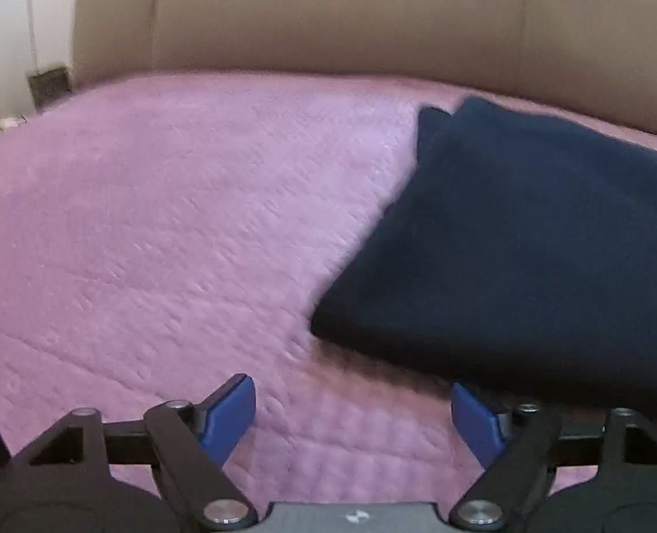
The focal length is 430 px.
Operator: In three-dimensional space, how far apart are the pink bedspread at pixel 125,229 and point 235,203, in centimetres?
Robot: 7.7 centimetres
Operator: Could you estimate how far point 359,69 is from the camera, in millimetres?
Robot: 672 millimetres
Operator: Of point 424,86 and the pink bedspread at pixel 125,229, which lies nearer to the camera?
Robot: the pink bedspread at pixel 125,229
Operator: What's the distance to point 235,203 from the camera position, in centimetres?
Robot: 28.7 centimetres
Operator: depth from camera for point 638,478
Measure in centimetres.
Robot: 5.6 centimetres
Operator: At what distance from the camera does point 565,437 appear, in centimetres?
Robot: 8.2 centimetres
